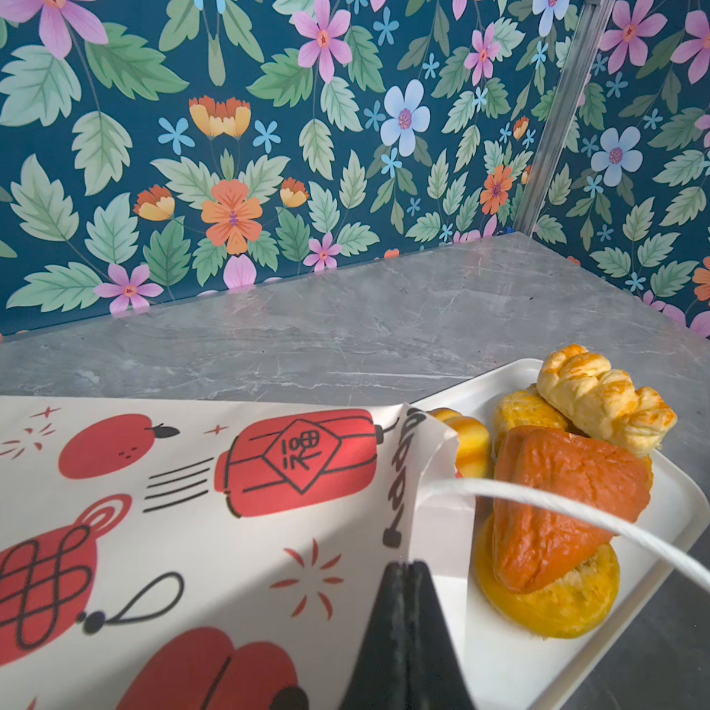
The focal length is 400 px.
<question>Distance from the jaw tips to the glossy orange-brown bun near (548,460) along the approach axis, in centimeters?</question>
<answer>14.5 centimetres.</answer>
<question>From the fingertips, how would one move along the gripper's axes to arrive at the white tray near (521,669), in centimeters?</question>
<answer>Right by 7.0 centimetres, down by 17.9 centimetres, forward by 7.5 centimetres.</answer>
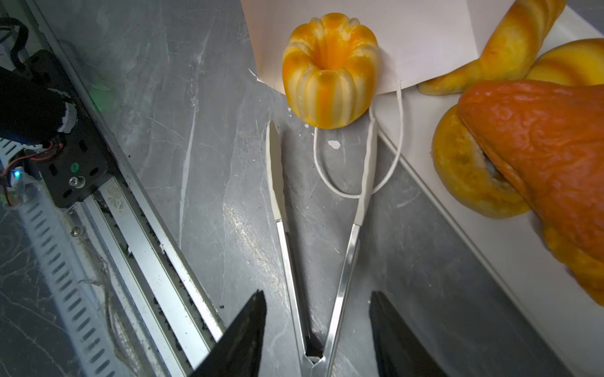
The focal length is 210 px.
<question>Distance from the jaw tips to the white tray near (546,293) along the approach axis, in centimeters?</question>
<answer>5.6 centimetres.</answer>
